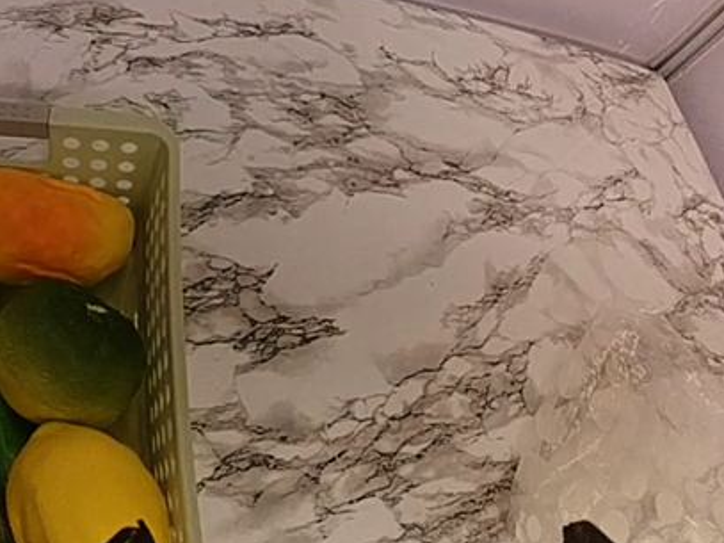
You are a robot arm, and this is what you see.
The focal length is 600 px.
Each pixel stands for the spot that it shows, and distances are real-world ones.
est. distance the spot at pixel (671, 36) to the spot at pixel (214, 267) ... 69.6 centimetres.
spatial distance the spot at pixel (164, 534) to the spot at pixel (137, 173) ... 18.0 centimetres.
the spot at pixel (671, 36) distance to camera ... 70.1 centimetres.
